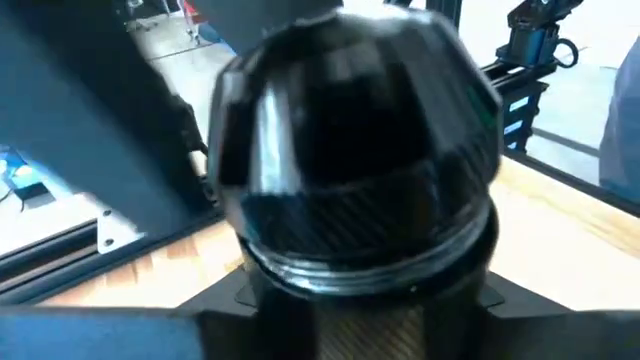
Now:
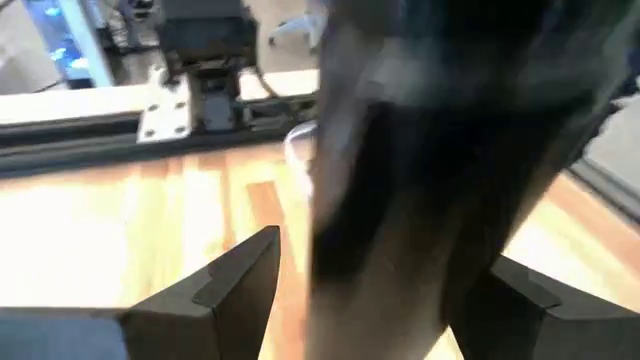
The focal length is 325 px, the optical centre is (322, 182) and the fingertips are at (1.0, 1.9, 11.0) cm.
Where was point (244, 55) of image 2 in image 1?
[185, 139]
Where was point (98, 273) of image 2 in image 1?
out of view
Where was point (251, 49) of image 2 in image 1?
[188, 131]
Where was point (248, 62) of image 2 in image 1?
[191, 144]
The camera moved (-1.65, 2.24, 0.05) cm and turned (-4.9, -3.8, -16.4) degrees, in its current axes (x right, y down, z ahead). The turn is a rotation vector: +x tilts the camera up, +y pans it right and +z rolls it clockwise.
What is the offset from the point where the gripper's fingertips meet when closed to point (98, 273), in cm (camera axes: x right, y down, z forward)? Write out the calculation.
In image 1: out of view, so can't triangulate
Depth by eye ≈ 24.2 cm
Right of the camera ≈ -16.9 cm
Down from the camera ≈ 6.9 cm
Offset = (right, down, depth) − fingertips = (-16.9, 6.9, 24.2) − (1.0, 1.9, 11.0) = (-17.9, 5.0, 13.2) cm
Would closing now pinch that exact spot? no
